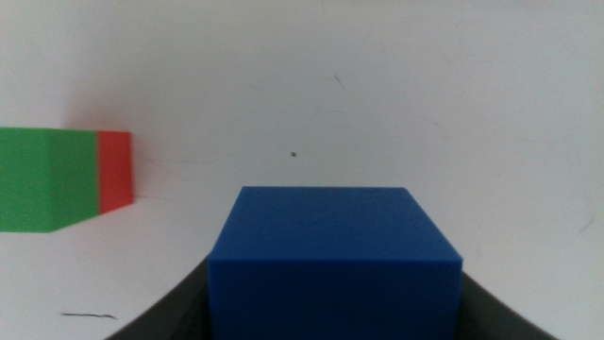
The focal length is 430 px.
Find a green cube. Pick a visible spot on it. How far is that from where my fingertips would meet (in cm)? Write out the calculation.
Where the fingertips would meet: pixel (325, 282), depth: about 11.9 cm
Green cube: pixel (49, 160), depth: about 19.7 cm
Ahead = object depth - fingertip depth = 19.7 - 11.9 = 7.8 cm
Right of the fingertips: about -12.2 cm
Down from the fingertips: about -3.6 cm
Total distance = sqrt(ahead^2 + right^2 + down^2) = sqrt(7.8^2 + (-12.2)^2 + (-3.6)^2) = 14.9 cm
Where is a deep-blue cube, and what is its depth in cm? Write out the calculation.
Pixel: (334, 261)
Edge pixels: (209, 263), (461, 263)
Size in pixels = 461 - 209 = 252 px
Physical size: about 6.0 cm
Depth = focal length * physical size / size in pixels = 430 * 6.0 / 252 = 10.2 cm
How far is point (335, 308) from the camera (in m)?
0.104
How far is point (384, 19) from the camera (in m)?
0.291
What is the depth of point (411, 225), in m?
0.130
